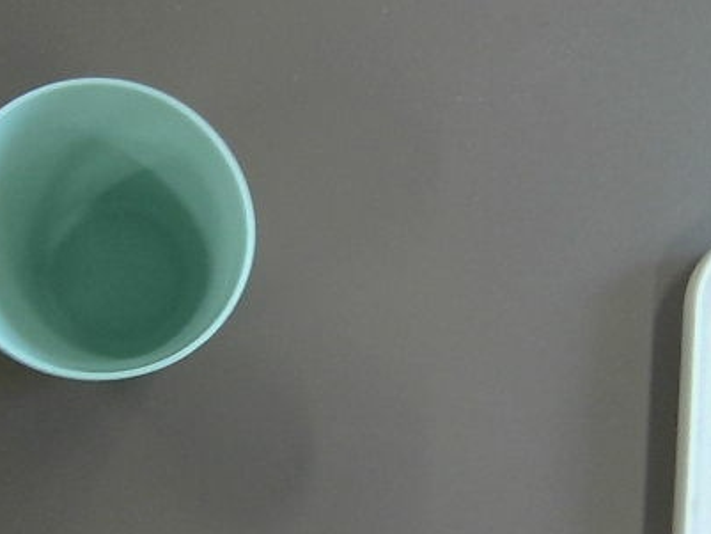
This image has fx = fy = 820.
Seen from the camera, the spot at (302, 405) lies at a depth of twelve inches.
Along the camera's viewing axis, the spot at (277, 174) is twelve inches out.
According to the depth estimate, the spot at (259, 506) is eleven inches from the camera.
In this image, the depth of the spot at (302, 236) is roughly twelve inches.
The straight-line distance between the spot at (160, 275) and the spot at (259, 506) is three inches.
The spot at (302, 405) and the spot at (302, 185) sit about three inches from each other.
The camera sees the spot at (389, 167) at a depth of twelve inches.
